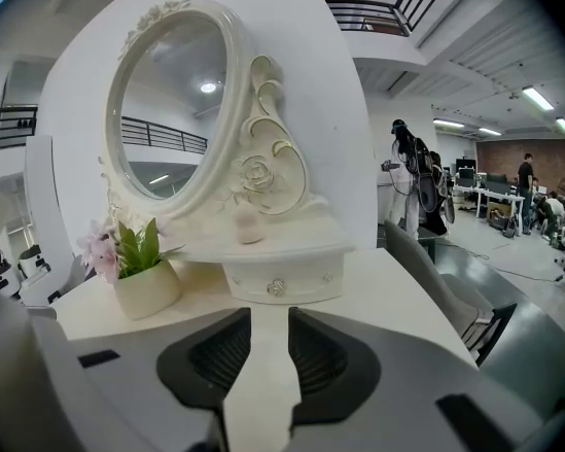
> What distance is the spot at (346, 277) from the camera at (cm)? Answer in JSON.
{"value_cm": 25.1}
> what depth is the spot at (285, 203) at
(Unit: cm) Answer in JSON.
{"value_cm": 28.9}
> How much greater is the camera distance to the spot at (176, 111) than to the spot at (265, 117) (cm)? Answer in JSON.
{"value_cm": 255.6}
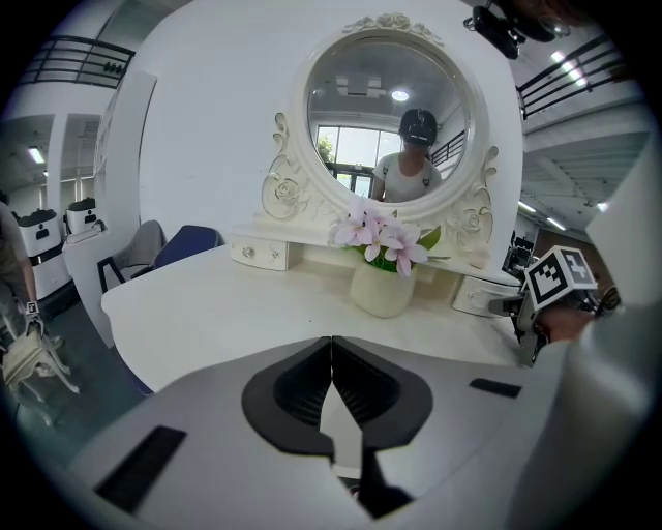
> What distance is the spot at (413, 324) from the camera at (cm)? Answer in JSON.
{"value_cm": 23.2}
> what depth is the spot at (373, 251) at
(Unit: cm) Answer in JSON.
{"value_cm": 19.7}
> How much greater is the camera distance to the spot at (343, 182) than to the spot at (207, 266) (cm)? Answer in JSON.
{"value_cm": 6.1}
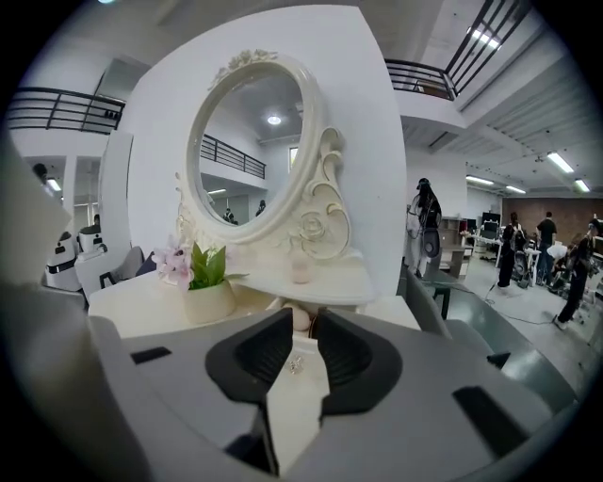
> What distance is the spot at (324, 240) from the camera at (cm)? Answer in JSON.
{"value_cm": 32.8}
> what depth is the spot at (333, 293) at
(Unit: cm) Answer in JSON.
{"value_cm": 22.1}
